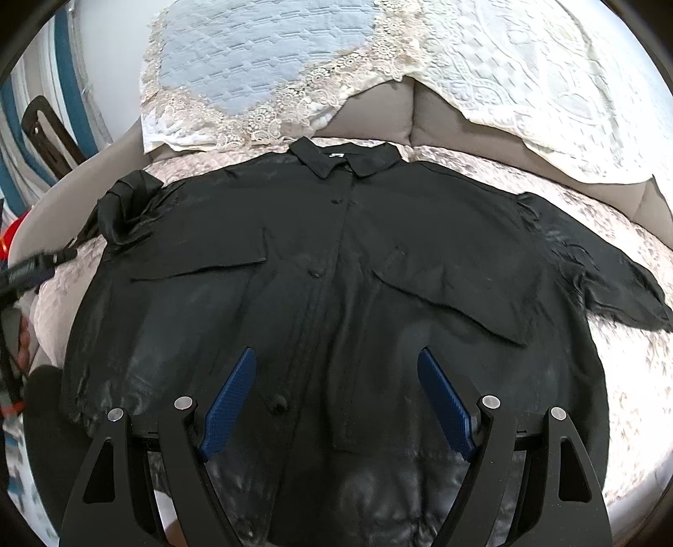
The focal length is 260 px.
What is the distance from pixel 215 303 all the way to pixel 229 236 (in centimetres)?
9.7

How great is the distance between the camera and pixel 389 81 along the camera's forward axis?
15.57 inches

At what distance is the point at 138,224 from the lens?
1.012 feet

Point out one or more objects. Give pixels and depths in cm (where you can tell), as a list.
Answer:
- pinkish patterned cover [631, 379]
- large black button-up shirt [337, 269]: 24.6 cm

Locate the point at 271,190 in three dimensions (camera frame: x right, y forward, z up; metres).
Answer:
(-0.090, 0.346, 0.133)

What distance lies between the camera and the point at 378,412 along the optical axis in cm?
15.4

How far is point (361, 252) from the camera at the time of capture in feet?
0.870

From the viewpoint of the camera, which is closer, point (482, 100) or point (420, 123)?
point (482, 100)

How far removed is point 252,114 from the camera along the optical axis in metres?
0.463

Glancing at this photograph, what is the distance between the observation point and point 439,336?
0.622 feet

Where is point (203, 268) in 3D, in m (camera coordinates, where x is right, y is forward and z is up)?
(-0.134, 0.242, 0.015)

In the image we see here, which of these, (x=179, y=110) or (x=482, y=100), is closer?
(x=482, y=100)

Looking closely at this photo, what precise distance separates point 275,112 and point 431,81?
13.14 inches

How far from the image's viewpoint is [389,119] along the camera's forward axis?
0.452m

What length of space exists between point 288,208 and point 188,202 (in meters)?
0.172

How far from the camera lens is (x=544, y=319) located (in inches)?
7.15

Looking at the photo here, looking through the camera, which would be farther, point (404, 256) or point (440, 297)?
point (404, 256)
